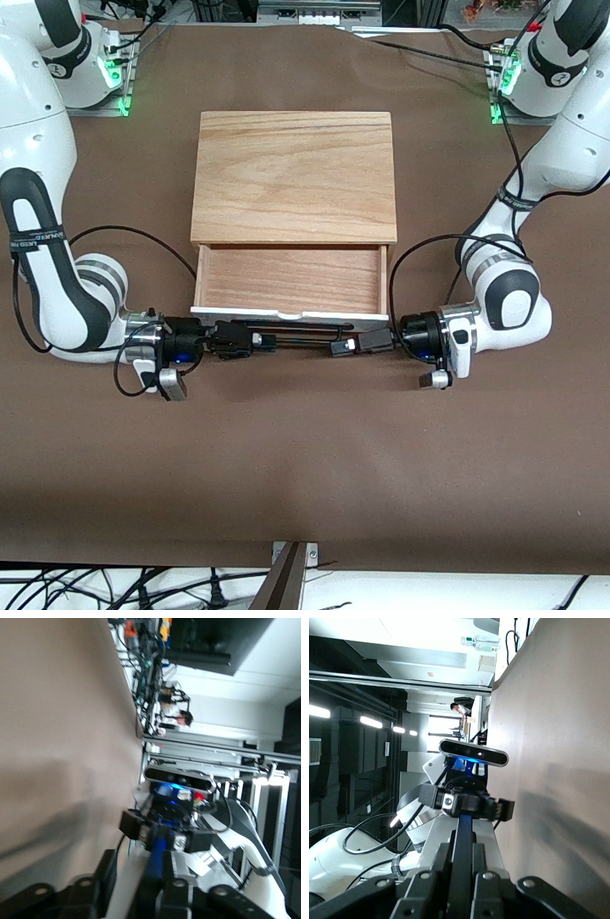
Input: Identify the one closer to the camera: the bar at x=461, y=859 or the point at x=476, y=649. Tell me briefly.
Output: The nearer one is the bar at x=461, y=859.
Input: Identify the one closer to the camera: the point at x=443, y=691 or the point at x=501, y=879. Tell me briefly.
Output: The nearer one is the point at x=501, y=879.
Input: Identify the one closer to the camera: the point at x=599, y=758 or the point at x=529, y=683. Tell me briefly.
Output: The nearer one is the point at x=599, y=758.
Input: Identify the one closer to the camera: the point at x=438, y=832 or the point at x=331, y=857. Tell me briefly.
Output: The nearer one is the point at x=438, y=832.
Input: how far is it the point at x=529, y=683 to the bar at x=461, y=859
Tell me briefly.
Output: Straight line: 0.531 m.
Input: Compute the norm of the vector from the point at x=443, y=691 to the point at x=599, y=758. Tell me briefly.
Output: It comes to 1.149 m.
